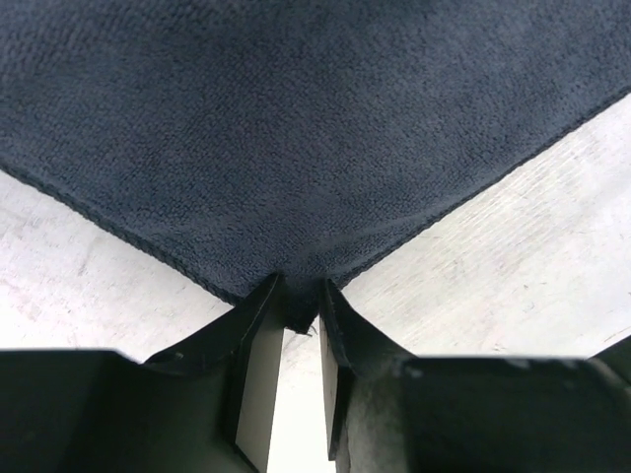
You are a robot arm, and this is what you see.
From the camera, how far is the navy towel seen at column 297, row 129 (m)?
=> 0.112 m.
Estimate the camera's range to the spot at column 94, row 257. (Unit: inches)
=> 5.1 in.
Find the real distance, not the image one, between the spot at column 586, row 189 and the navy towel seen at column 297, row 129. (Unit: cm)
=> 11.5 cm.
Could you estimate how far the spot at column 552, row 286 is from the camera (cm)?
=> 18.0 cm.
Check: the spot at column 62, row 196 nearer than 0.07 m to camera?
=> No.
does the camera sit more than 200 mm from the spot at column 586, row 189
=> No.
